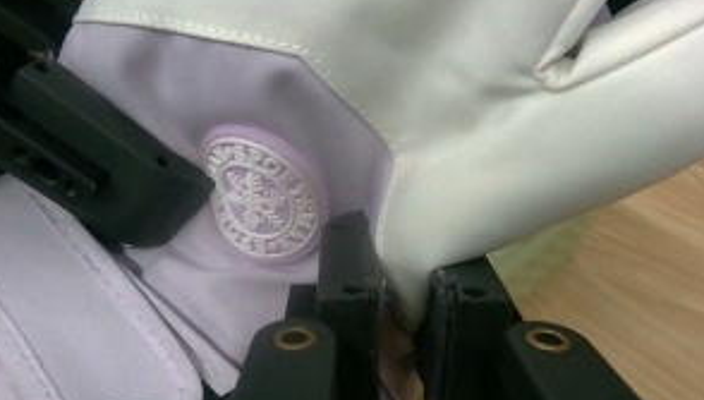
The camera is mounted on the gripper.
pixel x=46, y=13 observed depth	0.13 m
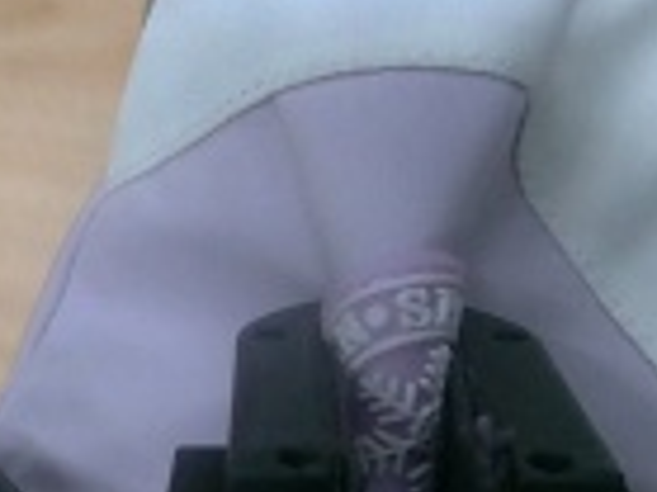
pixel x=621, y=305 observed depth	0.10 m
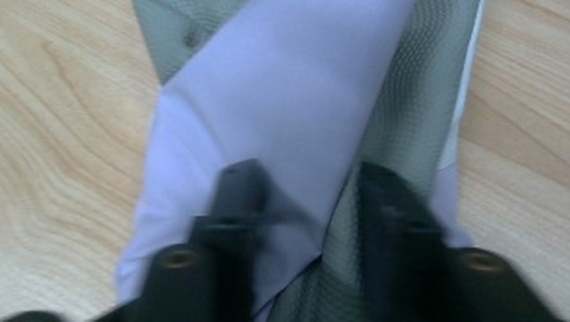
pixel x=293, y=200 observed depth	0.09 m
